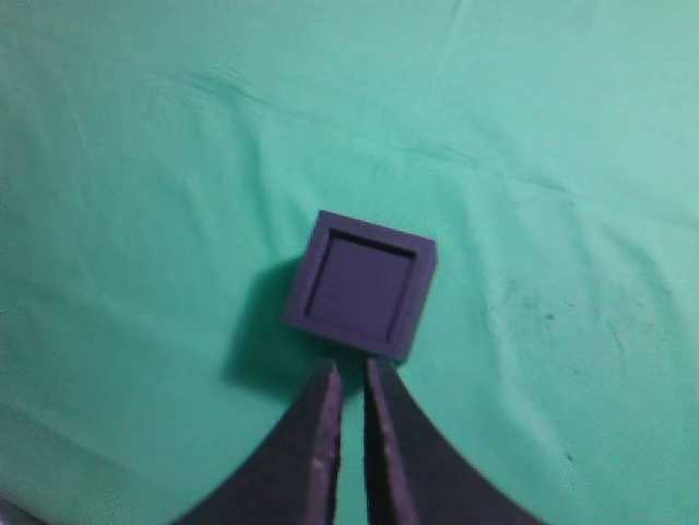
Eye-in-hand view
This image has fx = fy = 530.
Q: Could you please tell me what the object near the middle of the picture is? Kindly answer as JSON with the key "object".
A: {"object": "dark purple block with a square recess in its top"}
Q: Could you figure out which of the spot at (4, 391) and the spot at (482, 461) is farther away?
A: The spot at (4, 391)
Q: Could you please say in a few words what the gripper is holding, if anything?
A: It is holding nothing.
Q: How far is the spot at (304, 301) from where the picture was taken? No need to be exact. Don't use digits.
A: Thirty-four centimetres
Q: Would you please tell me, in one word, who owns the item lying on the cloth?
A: Unknown
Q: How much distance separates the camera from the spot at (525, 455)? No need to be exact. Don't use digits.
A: Thirty-seven centimetres
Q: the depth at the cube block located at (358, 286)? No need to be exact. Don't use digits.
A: Thirty-four centimetres
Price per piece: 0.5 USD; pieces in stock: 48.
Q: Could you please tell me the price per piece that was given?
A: The price per piece is 0.5 USD.
